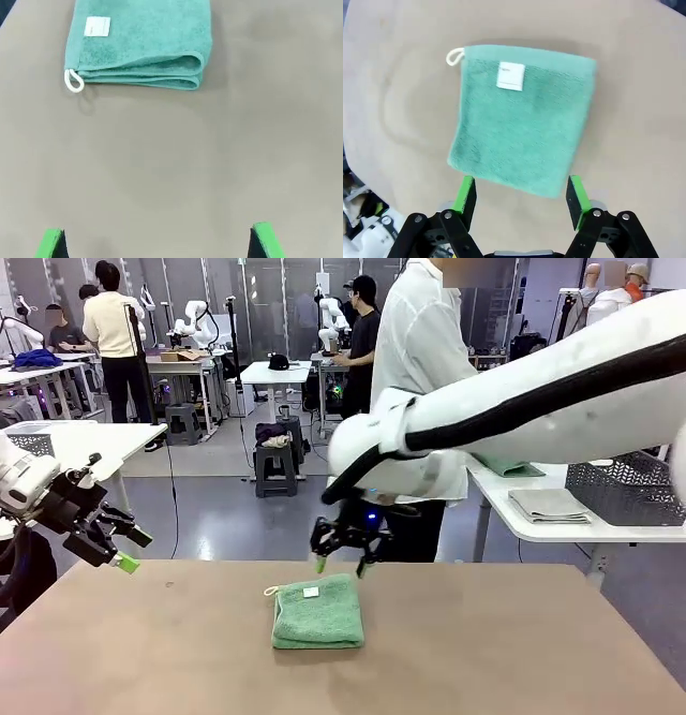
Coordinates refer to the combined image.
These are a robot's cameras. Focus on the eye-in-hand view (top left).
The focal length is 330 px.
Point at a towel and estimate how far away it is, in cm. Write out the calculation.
Pixel: (141, 34)
Edges: (69, 35), (211, 35)
Apparent size = 211 - 69 = 142 px
True size ~ 18.2 cm
Distance from the camera = focal length * true size / apparent size = 330 * 18.2 / 142 = 42.3 cm
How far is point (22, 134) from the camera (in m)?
0.366
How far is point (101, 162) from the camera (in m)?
0.357
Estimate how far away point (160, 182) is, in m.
0.350
